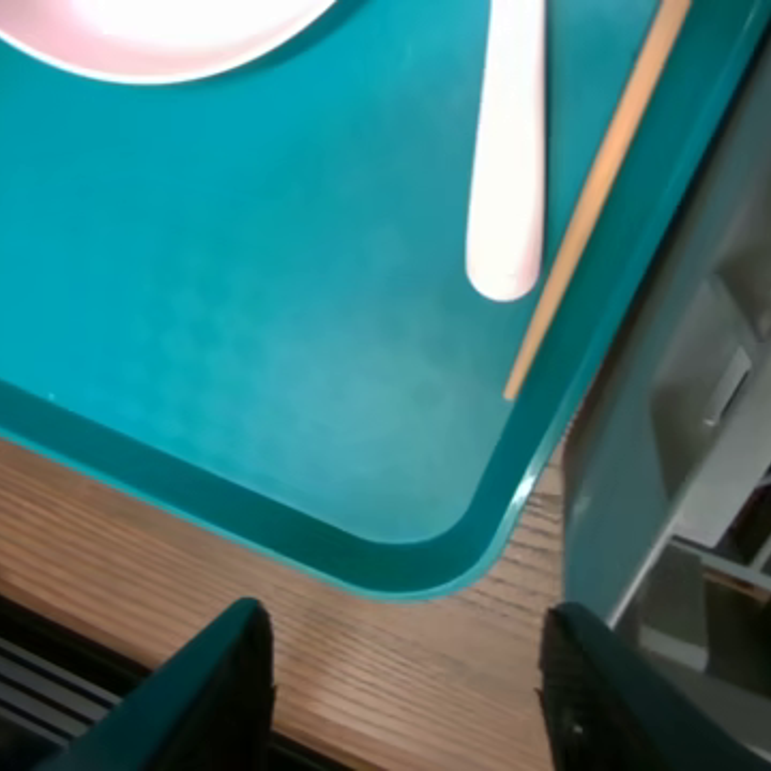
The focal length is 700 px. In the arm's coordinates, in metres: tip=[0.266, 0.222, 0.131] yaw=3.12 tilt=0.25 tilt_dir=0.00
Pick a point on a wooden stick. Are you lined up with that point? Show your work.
Wooden stick: pixel (605, 161)
Going straight down, the gripper lands at: (514, 317)
Gap right in the picture ≈ 0.022 m
Gap up in the picture ≈ 0.047 m
Picture right, in the arm's axes = (cos(yaw), sin(yaw)) = (cos(3.12), sin(3.12)) = (-1.000, 0.022)
Picture up, in the arm's axes = (-sin(yaw), cos(yaw)) = (-0.022, -1.000)
Move = gap right × picture right + gap up × picture up = 0.022 × (-1.000, 0.022) + 0.047 × (-0.022, -1.000) = (-0.023, -0.047) m
Target = tip + move = (0.266, 0.222) + (-0.023, -0.047) = (0.243, 0.175) m
Length of the move = √((-0.023)² + (-0.047)²) = 0.052 m
Lined up (within 0.02 m)? 0.052 ≥ 0.02, so no
